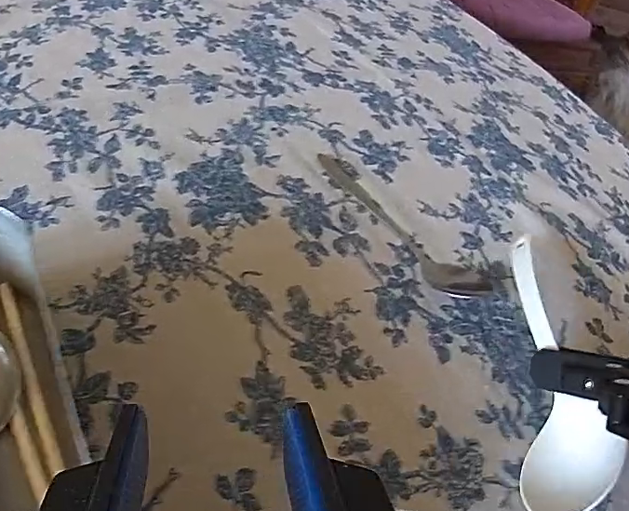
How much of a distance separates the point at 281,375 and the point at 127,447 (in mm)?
151

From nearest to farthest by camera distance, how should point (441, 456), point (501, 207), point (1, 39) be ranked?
point (441, 456) < point (501, 207) < point (1, 39)

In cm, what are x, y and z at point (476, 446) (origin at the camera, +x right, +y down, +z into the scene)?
(7.6, 8.5, 24.4)

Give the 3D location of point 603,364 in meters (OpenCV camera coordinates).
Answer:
(0.128, 0.045, 0.226)

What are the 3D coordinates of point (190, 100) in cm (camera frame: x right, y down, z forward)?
(-8.4, -10.9, 38.4)

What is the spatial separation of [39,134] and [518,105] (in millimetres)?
407

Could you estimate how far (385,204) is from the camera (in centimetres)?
34.8

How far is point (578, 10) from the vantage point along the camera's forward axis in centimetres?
123.9

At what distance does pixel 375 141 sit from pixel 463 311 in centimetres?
14.8

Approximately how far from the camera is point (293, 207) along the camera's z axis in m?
0.328

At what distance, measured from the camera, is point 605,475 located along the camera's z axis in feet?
0.715

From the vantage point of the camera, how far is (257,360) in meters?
0.251

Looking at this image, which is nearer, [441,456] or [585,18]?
[441,456]

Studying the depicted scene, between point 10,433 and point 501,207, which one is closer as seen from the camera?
point 10,433

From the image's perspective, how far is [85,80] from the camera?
38.3 cm

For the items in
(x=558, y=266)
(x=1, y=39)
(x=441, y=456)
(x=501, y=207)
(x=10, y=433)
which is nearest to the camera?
(x=10, y=433)

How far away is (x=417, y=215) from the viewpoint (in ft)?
1.141

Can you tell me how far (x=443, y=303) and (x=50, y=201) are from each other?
0.724 ft

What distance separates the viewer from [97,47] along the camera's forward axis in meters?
0.422

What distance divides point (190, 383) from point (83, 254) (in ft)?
0.299

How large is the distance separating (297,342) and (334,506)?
17.4cm

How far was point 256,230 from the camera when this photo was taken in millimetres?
307

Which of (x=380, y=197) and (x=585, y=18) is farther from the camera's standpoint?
(x=585, y=18)
